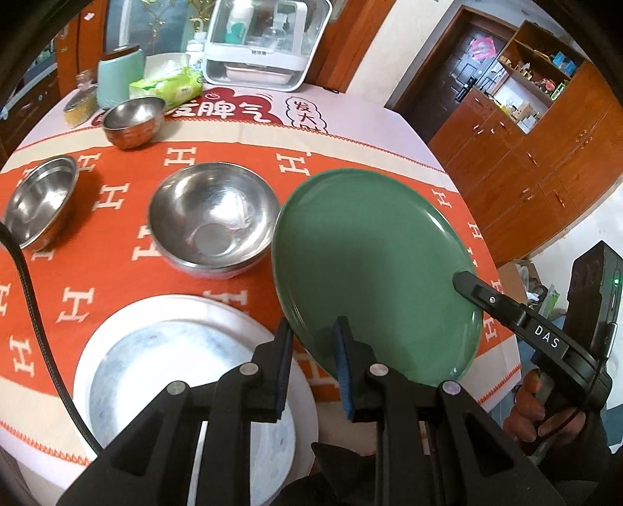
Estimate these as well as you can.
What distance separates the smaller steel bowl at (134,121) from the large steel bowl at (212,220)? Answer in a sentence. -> The estimated distance from the large steel bowl at (212,220) to the smaller steel bowl at (134,121) is 266 mm.
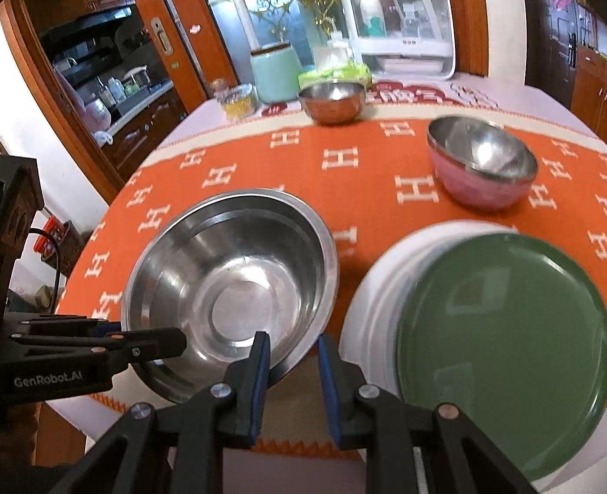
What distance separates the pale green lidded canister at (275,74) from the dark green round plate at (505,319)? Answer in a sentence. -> The estimated distance from the dark green round plate at (505,319) to the pale green lidded canister at (275,74) is 556 mm.
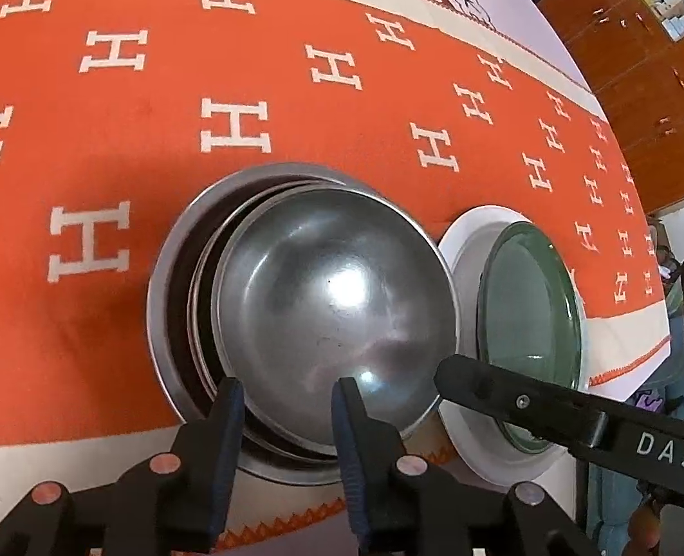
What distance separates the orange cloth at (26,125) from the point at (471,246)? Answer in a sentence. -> The estimated distance from the point at (471,246) to the orange cloth at (26,125) is 314 mm.
